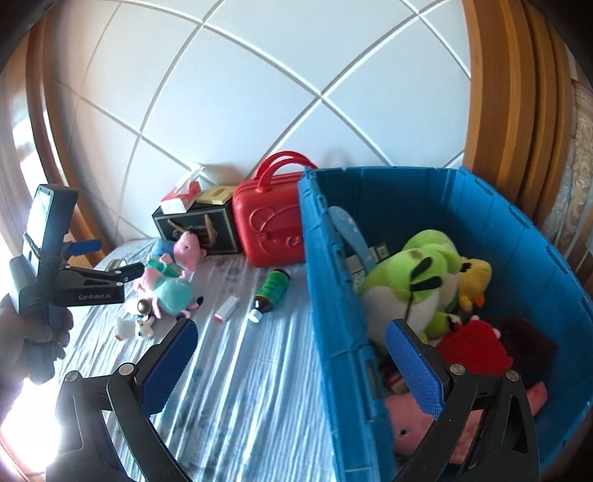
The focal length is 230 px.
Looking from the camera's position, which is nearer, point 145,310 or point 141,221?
point 145,310

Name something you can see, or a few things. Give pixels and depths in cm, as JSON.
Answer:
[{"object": "green frog plush", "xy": [411, 282], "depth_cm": 19.6}, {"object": "yellow plush", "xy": [478, 278], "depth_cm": 33.3}, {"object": "red plush", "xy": [474, 345], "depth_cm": 17.9}, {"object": "pink plush", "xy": [408, 426], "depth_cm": 17.3}]

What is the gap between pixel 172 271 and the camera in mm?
599

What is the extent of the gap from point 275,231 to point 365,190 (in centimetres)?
23.9

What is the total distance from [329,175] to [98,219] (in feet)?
3.649

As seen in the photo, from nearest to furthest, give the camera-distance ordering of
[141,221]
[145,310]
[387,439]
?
[387,439], [145,310], [141,221]

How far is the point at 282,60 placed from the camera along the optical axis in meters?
0.442

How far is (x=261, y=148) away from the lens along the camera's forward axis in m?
0.618

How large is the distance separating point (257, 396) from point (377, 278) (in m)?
0.342

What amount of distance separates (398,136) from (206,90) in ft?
1.866

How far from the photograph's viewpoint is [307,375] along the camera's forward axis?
0.416 meters

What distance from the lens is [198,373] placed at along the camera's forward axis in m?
0.425

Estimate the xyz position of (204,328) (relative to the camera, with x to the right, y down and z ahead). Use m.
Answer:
(-0.217, 0.186, 0.518)

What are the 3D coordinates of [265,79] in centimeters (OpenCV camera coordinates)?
(-7.1, -46.6, 48.1)

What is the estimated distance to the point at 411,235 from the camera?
1.734ft

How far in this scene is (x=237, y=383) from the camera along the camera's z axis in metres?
0.410

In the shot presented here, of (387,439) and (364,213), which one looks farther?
(364,213)

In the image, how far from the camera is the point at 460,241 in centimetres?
44.7
